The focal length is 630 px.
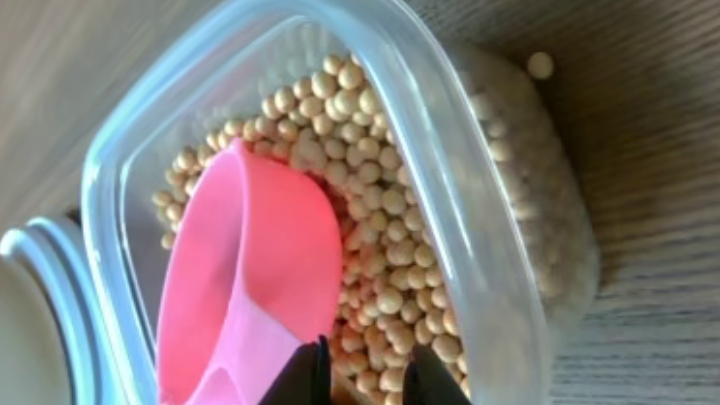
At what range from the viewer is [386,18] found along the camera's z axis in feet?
0.353

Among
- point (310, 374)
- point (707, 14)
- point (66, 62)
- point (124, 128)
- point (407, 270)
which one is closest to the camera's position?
point (310, 374)

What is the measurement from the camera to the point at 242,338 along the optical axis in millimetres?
153

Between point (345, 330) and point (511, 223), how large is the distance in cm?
8.3

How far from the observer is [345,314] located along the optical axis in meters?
0.175

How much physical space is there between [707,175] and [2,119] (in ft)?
1.715

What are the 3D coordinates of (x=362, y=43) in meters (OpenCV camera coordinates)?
(0.001, -0.027, 0.106)

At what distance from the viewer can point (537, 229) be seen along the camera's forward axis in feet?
0.441

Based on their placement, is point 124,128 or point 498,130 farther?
point 124,128

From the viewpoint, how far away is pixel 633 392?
16.5 cm

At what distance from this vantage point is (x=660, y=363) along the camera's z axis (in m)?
0.158

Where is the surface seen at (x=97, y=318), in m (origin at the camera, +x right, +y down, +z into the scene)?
(-0.152, 0.066, 0.372)

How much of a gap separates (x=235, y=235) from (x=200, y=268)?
0.61 inches

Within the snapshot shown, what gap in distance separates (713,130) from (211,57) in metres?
0.116

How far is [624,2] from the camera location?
0.144 m

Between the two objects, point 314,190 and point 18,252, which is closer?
point 314,190

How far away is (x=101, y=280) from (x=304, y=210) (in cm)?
9.0

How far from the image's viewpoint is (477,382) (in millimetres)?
103

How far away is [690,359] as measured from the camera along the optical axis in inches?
6.02

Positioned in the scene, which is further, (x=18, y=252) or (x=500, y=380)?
(x=18, y=252)

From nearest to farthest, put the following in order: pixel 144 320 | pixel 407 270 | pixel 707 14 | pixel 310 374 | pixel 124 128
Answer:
pixel 310 374 → pixel 707 14 → pixel 407 270 → pixel 124 128 → pixel 144 320

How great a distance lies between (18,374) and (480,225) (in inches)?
12.83

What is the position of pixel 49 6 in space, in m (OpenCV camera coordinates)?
(-0.200, -0.126, 0.395)
